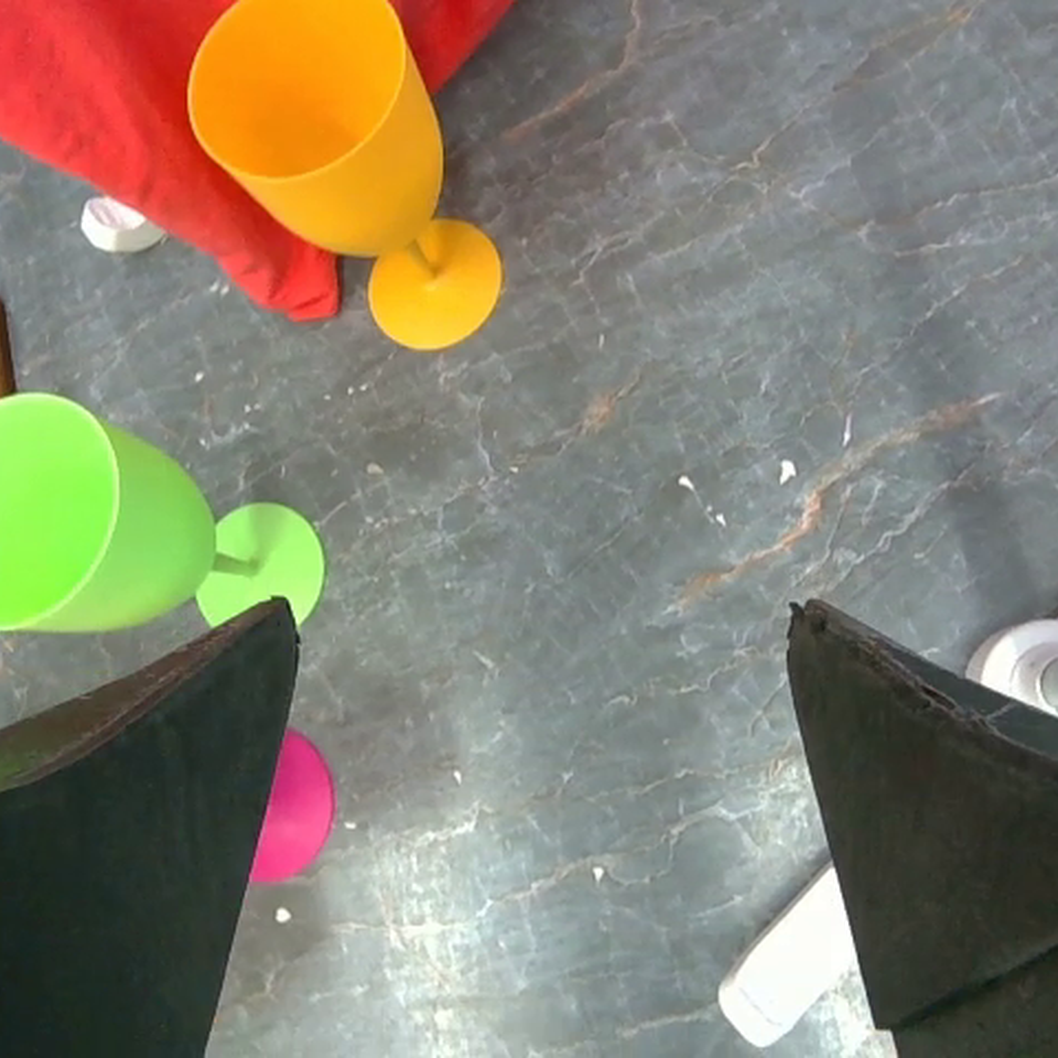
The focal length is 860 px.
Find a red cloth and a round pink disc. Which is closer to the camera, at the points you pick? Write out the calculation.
Red cloth: pixel (76, 82), depth ≈ 30.5 cm
Round pink disc: pixel (296, 827), depth ≈ 42.1 cm
Depths: 30.5 < 42.1
Closer: red cloth
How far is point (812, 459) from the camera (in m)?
0.405
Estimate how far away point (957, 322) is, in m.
0.402
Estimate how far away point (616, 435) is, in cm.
42.7
